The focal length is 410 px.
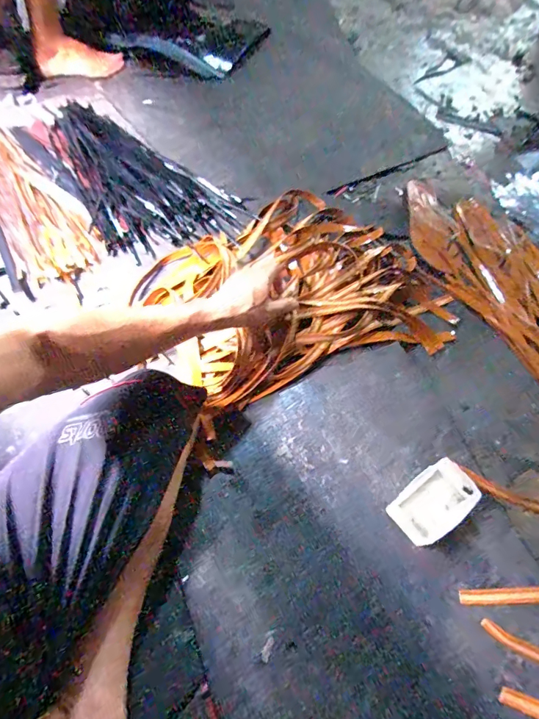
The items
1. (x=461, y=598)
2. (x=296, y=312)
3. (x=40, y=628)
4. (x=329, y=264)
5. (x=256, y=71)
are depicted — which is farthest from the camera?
(x=256, y=71)

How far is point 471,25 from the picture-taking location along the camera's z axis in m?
1.342

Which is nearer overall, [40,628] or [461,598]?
[40,628]

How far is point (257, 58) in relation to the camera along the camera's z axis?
1168 millimetres

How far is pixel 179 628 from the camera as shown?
1.596 ft

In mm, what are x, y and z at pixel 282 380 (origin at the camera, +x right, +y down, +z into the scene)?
(20, 32, 634)

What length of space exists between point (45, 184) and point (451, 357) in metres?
0.902

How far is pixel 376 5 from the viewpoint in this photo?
136.9 centimetres

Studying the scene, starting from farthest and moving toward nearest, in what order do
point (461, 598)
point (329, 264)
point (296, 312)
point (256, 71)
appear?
point (256, 71)
point (329, 264)
point (296, 312)
point (461, 598)

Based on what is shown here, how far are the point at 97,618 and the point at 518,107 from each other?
4.822ft

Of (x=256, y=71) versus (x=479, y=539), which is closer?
(x=479, y=539)

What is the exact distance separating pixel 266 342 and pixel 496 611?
17.92 inches

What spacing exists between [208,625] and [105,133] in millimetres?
1002

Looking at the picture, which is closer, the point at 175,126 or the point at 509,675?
the point at 509,675

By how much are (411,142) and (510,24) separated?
0.776 metres

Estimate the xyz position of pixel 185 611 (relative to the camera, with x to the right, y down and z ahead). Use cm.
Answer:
(-10.2, 30.4, 49.7)

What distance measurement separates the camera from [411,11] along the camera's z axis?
4.496 ft

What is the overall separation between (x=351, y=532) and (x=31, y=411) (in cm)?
47.2

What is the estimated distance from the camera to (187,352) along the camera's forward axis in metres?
0.666

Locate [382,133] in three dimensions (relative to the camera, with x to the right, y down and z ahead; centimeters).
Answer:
(29.2, -58.2, 105.9)

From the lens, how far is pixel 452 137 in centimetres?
105.5

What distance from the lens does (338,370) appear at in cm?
65.2

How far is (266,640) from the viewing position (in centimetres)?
48.7
